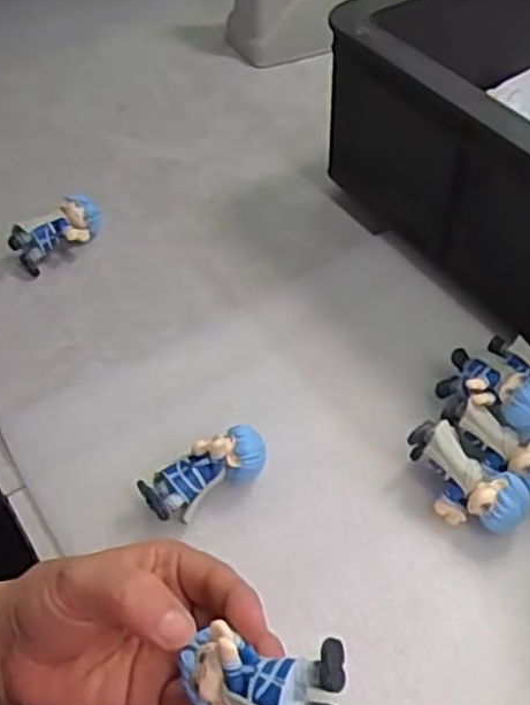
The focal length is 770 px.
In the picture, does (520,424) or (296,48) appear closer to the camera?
(520,424)

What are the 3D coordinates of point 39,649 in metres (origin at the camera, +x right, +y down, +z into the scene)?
(-0.087, 0.115, 0.300)

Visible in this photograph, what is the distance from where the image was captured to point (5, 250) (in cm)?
52.1

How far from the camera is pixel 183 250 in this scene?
0.512 m

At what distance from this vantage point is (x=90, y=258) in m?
0.514

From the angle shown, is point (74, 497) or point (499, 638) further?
point (74, 497)

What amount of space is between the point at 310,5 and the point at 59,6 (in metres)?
0.297

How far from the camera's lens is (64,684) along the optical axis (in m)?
0.308

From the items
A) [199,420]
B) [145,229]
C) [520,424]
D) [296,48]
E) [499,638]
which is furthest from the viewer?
[296,48]

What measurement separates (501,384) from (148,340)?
0.673 feet

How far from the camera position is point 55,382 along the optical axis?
44.5 centimetres

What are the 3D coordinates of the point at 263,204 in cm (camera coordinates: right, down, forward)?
(-0.1, -10.4, 54.5)

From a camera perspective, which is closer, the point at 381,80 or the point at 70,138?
the point at 381,80

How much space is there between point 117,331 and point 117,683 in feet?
0.714

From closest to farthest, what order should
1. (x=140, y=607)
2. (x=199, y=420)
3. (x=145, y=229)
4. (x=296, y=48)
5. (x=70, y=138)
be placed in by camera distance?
(x=140, y=607) < (x=199, y=420) < (x=145, y=229) < (x=70, y=138) < (x=296, y=48)

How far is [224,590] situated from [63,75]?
538mm

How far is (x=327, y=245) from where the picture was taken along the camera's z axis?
50.7 cm

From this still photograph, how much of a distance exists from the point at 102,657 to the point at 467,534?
17.4 cm

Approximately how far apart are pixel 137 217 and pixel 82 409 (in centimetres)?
17.0

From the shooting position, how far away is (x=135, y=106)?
0.622 m

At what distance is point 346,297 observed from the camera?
47.2 centimetres

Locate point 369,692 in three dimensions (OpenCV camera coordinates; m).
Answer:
(0.044, 0.142, 0.322)

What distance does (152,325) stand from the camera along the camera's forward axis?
0.468 metres
